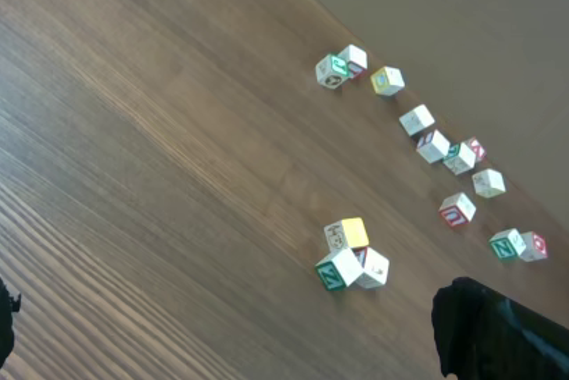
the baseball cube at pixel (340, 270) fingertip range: 37.3 centimeters
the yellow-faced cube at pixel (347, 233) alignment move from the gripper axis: 11.9 centimeters to the right, then 21.7 centimeters down
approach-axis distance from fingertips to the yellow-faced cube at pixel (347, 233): 30.6 centimeters
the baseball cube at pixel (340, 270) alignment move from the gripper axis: 10.7 centimeters to the right, then 23.5 centimeters down
